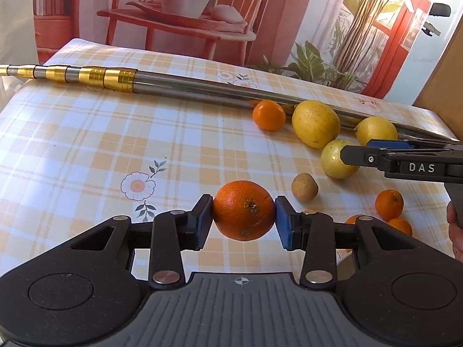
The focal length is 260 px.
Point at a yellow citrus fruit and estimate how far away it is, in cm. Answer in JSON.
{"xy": [315, 123], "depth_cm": 28.5}
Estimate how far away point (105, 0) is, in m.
0.576
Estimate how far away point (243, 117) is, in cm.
32.4
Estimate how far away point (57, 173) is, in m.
0.193
